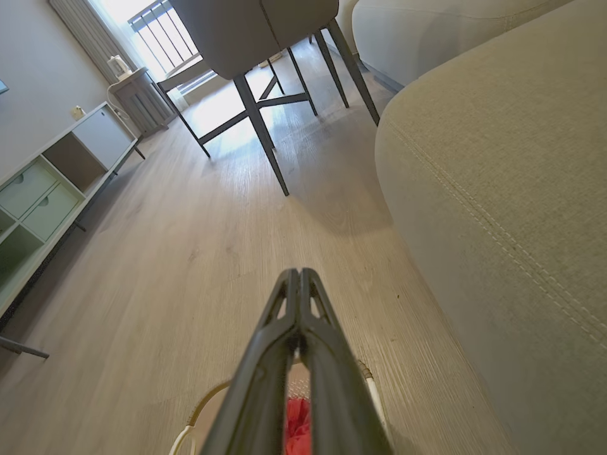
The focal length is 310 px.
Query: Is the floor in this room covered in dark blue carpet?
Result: No, the floor is bare and has a light wood look.
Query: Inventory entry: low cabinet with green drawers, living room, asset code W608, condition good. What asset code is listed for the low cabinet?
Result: W608
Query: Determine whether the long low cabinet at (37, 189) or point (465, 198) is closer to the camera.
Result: Point (465, 198)
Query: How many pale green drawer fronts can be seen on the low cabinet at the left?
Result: Two pale green drawer fronts can be seen.
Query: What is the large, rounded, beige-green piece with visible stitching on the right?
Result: It looks like an upholstered sofa.
